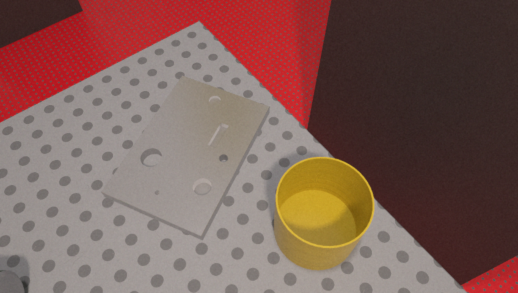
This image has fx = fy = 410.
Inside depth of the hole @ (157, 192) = 9 millimetres
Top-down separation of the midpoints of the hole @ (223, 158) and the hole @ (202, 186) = 50 millimetres
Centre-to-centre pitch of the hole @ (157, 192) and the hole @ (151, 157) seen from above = 55 millimetres
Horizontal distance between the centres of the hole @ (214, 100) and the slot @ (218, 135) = 62 millimetres
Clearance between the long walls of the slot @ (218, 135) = 13 millimetres
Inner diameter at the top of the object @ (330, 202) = 104 millimetres
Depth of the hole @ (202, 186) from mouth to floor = 14 millimetres
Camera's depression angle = 59 degrees
